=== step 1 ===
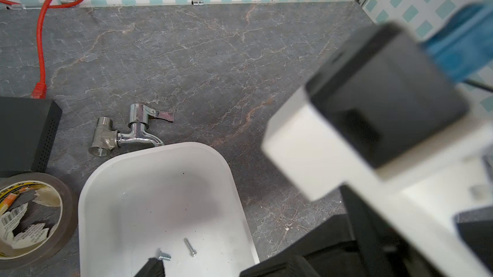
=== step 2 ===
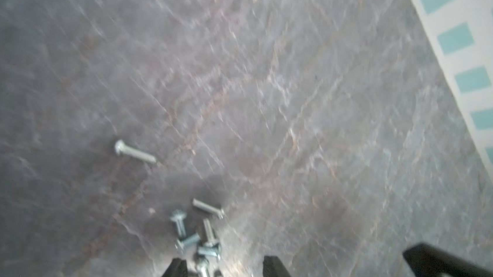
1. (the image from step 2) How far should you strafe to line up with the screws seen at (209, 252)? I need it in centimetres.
left: 0.9
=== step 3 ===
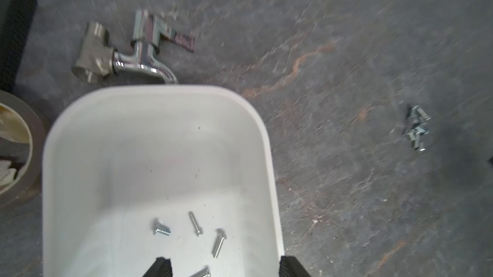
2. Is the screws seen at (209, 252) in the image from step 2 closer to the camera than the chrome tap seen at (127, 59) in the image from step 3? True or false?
True
